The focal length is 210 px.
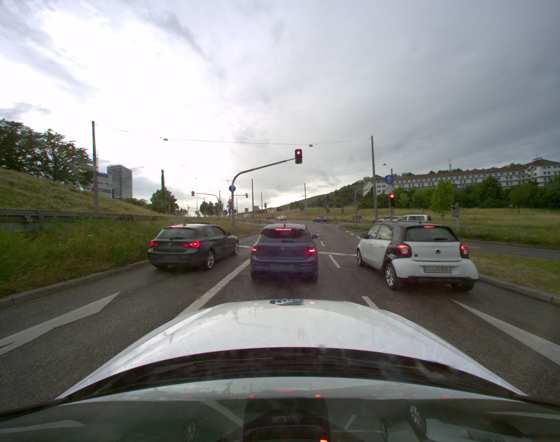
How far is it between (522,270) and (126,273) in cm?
1120

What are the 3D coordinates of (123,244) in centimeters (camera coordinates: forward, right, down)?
(662, -507, 78)

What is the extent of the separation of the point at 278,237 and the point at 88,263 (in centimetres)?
537

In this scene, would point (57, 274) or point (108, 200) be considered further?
point (108, 200)

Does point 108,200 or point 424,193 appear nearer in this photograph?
point 108,200

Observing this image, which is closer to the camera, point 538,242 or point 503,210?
point 538,242

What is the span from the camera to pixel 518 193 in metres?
43.5

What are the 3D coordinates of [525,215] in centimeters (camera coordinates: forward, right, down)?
(3579, 4134, -64)

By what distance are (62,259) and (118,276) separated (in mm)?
1292

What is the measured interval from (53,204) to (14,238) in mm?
24746

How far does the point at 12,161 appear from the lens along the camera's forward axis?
32.8m

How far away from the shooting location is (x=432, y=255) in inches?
171

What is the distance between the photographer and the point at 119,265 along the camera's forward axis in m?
6.33

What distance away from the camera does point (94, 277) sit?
540 cm

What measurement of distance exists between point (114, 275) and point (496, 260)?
12.5 meters

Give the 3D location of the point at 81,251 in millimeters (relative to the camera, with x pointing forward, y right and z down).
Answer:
(5846, -5657, 878)

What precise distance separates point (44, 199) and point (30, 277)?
27.4 m

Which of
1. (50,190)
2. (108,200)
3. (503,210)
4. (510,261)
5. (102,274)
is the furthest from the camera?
(503,210)

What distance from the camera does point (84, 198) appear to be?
2947 cm

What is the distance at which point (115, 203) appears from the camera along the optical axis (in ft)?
113

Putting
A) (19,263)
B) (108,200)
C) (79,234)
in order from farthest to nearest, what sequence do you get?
(108,200)
(79,234)
(19,263)

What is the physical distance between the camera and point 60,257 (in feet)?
17.7

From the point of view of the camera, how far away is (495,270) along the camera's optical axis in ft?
18.8
